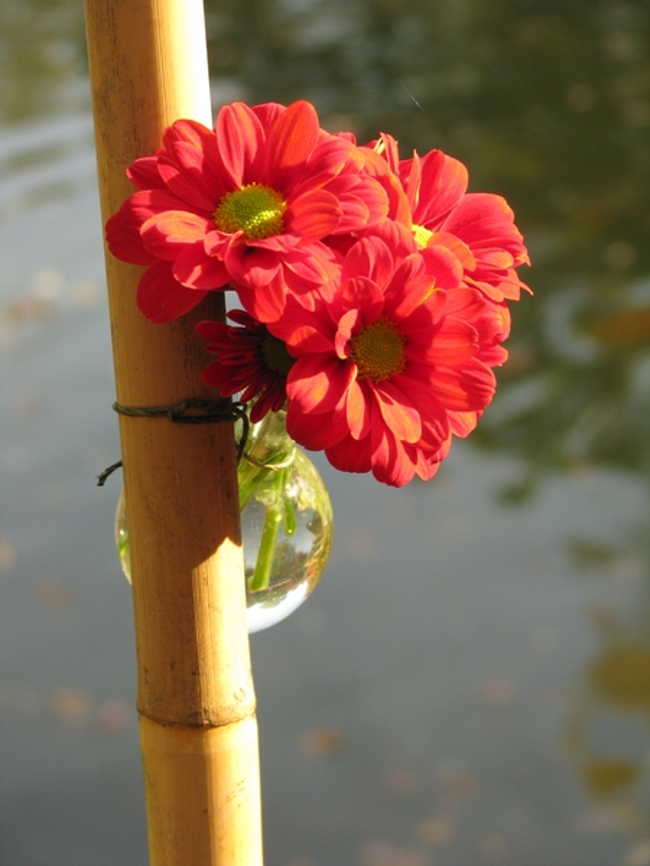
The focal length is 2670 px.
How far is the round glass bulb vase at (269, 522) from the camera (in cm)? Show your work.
Endpoints: (129, 581), (320, 477)
Physical span ≈ 6.7 cm
Span in pixels = √((320 - 129)² + (581 - 477)²) = 217 px
Distance from the camera = focal length · physical span / span in pixels = 2670 · 6.7 / 217 = 82.4 cm
